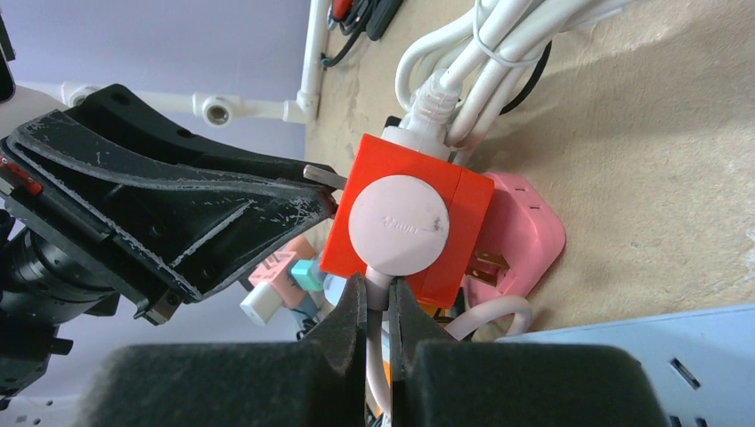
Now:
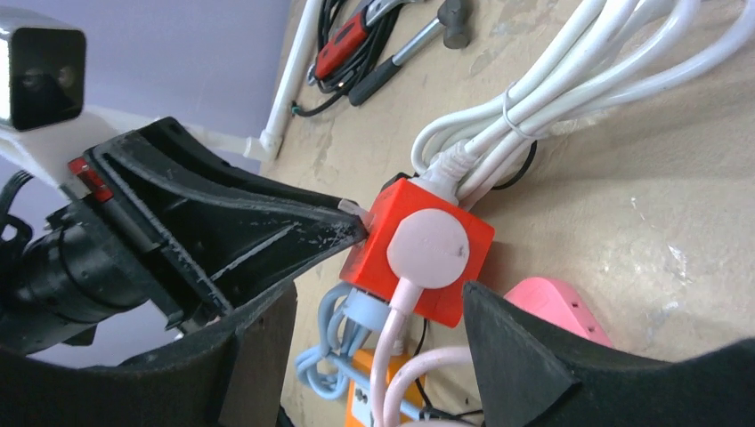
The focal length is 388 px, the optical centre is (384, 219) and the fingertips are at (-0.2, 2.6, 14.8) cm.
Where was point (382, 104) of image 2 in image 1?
[400, 30]
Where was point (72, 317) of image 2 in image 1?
[66, 298]
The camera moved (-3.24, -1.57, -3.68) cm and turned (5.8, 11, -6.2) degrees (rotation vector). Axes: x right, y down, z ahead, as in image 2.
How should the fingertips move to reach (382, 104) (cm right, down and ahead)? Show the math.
In image 1: (400, 30)
Lens distortion: small
Without the rotation = (400, 30) rotated by (-5.8, -11, 6.2) degrees = (344, 74)
Shift in x = 344 - 382 = -38 px
Pixels from centre = 344 - 384 = -40 px
Depth = (focal length × move right - pixels from centre × move ahead) / shift = (388 × (-3.24) - (-40) × (-3.68)) / (-38) = (-1257.12 - 147.2) / (-38) = -1404.32 / (-38) = 37.0 cm
Right of the camera = (x - centre x) × depth / focal length = (382 - 384) × 37.0 / 388 = -0.2 cm
Down from the camera = (y - centre y) × depth / focal length = (104 - 219) × 37.0 / 388 = -11.0 cm
Offset = (right, down, depth) - fingertips = (-0.2, -11.0, 37.0) - (-0.2, 2.6, 14.8) = (0.0, -13.6, 22.2) cm
If I closed now, would that point be between the fingertips? no
